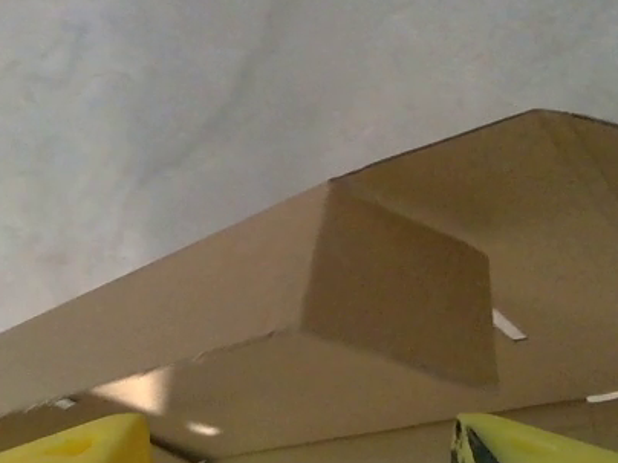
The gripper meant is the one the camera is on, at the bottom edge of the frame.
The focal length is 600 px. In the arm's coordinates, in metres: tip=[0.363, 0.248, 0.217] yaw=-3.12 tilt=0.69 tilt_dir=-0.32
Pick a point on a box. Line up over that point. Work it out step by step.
Box: pixel (332, 317)
Where the gripper would land: (403, 363)
Offset right in the picture ≈ -0.008 m
Offset up in the picture ≈ 0.012 m
Picture right, in the arm's axes = (cos(yaw), sin(yaw)) = (cos(-3.12), sin(-3.12)) = (-1.000, -0.022)
Picture up, in the arm's axes = (-sin(yaw), cos(yaw)) = (0.022, -1.000)
Move = offset right · picture right + offset up · picture up = -0.008 · (-1.000, -0.022) + 0.012 · (0.022, -1.000) = (0.008, -0.012) m
New position = tip + move = (0.363, 0.248) + (0.008, -0.012) = (0.371, 0.236) m
Distance to move = √(0.008² + (-0.012)²) = 0.014 m
Lined up to begin with (within 0.02 m)? 0.014 < 0.02, so yes
